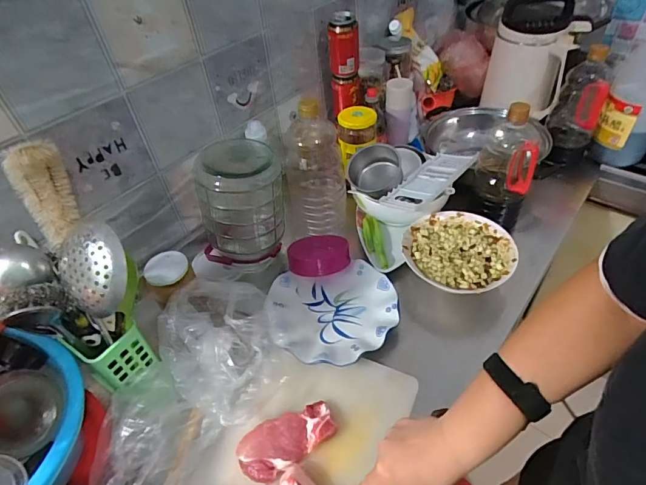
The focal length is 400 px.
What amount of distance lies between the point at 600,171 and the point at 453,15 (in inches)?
30.09

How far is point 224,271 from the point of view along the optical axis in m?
0.796

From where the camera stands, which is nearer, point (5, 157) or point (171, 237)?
point (5, 157)

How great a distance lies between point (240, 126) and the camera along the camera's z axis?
793 millimetres

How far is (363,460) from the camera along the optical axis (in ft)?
1.826

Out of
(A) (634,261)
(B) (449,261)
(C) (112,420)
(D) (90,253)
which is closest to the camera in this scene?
(A) (634,261)

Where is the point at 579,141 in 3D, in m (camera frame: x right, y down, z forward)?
(0.587, -0.231, 0.925)

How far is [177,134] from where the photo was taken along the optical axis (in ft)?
2.299

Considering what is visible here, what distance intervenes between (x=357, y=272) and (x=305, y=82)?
447mm

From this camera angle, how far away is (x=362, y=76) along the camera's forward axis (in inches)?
37.77

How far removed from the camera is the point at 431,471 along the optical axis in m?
0.418

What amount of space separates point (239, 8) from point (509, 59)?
658 mm

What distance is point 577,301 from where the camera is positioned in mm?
380

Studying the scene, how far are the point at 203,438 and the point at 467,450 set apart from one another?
13.96 inches

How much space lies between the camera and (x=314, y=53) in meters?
0.886

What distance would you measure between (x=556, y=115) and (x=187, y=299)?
904 mm

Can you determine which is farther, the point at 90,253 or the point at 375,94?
the point at 375,94

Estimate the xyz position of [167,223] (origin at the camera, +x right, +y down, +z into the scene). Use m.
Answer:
(-0.292, -0.035, 0.757)

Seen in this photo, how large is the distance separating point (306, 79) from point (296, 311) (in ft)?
1.704

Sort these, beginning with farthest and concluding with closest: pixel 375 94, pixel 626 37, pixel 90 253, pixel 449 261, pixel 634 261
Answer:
pixel 626 37 → pixel 375 94 → pixel 449 261 → pixel 90 253 → pixel 634 261

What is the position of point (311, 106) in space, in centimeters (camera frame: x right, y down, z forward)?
(-2.0, -23.0, 68.0)

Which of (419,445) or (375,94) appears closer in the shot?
(419,445)

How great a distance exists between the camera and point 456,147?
1.033m
